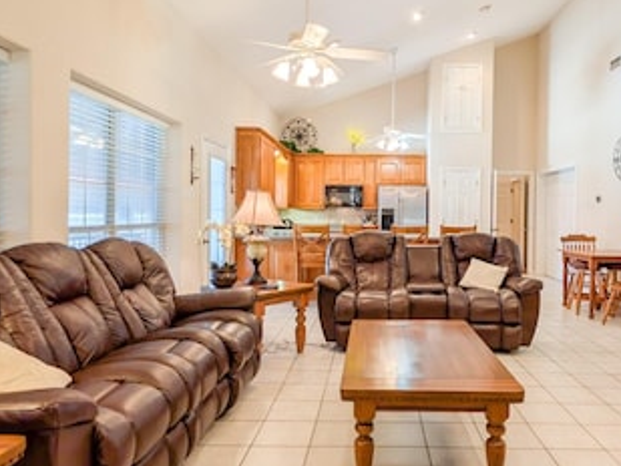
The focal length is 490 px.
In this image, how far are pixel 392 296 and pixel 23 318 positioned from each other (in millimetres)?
2692

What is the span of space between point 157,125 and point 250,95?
9.31 feet

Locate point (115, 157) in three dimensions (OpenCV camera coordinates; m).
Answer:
(-1.49, -0.60, 4.05)

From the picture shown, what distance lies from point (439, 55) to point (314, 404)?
675 cm

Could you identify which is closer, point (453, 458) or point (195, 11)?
point (453, 458)

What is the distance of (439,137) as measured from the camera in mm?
8134

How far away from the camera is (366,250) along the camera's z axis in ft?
15.2

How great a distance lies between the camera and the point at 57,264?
2.60m

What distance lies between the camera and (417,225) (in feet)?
27.1

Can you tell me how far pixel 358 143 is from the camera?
29.7ft

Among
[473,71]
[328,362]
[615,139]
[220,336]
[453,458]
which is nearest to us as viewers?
[453,458]

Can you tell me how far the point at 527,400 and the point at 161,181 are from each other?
365 centimetres

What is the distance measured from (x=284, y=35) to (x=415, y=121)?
4.36 m

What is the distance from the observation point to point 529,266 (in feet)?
28.9

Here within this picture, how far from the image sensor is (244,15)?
4856mm

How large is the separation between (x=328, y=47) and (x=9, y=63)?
6.70ft

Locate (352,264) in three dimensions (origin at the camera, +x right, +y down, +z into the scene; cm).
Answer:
(43, 29, 460)

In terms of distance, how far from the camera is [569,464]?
222 centimetres

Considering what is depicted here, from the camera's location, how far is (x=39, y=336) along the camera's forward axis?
7.49 feet

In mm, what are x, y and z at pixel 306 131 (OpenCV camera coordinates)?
(-4, -1978, 9553)

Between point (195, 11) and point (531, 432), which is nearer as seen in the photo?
point (531, 432)

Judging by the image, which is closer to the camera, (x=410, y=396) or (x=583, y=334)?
(x=410, y=396)

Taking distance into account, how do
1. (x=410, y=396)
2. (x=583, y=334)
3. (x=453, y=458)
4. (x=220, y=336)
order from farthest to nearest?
(x=583, y=334)
(x=220, y=336)
(x=453, y=458)
(x=410, y=396)
